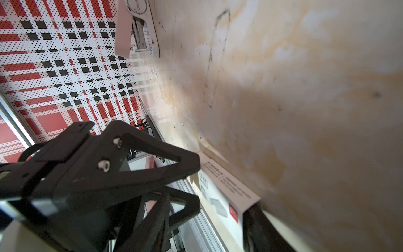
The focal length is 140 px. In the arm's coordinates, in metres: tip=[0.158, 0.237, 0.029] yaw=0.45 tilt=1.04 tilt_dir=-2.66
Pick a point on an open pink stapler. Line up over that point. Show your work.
Open pink stapler: at (123, 28)
Where the gripper would land: (215, 195)
Error right in the image ≈ -0.157 m
Error up in the image ≈ 0.102 m
Image right, in the arm's axes = (cos(yaw), sin(yaw)) = (cos(0.45), sin(0.45)) = (0.900, 0.435)
Image up, in the arm's axes = (-sin(yaw), cos(yaw)) = (-0.435, 0.900)
Move = error right · image right + error up · image up = -0.157 · (0.900, 0.435) + 0.102 · (-0.435, 0.900) = (-0.186, 0.024) m
Goal = tip + move = (0.158, 0.237) + (-0.186, 0.024) = (-0.028, 0.261) m
Distance to move = √((-0.186)² + 0.024²) = 0.188 m
Already lined up (within 0.02 m)? 0.188 ≥ 0.02, so no
